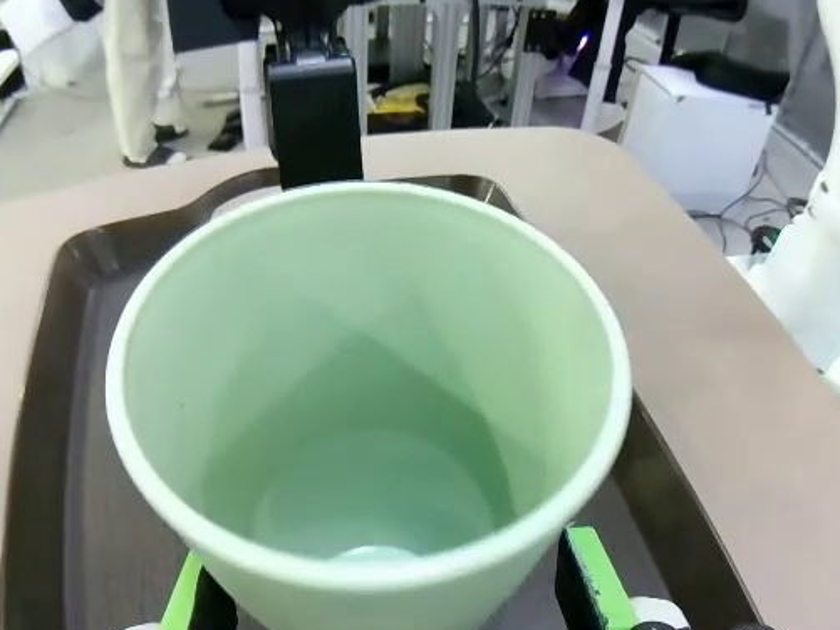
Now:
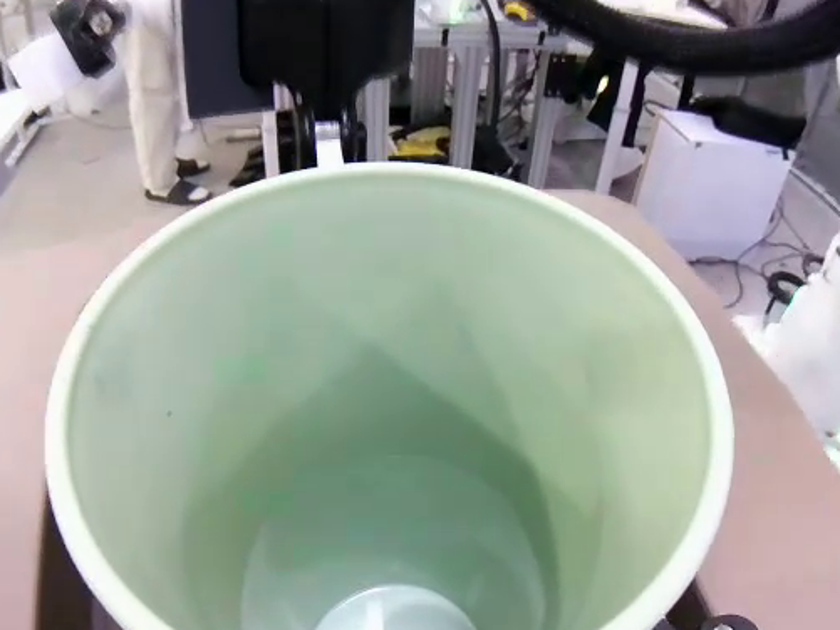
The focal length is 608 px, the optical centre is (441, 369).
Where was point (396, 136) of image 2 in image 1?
[375, 93]
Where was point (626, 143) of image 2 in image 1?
[607, 99]
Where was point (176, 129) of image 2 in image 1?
[154, 96]
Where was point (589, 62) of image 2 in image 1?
[570, 18]
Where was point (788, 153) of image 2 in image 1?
[771, 108]
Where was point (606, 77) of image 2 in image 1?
[585, 36]
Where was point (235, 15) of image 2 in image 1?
out of view
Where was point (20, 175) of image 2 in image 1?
out of view
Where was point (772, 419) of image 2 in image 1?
[762, 346]
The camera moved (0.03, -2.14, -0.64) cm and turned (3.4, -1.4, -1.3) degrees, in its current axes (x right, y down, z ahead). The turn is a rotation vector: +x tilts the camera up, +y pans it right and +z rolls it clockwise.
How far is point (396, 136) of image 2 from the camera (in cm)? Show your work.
Match in image 1: (375, 93)
Lens distortion: too large to triangulate
Depth by eye: about 206.2 cm
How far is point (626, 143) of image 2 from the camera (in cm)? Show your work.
Match in image 1: (607, 99)
Lens distortion: too large to triangulate
Depth by eye: about 245.7 cm
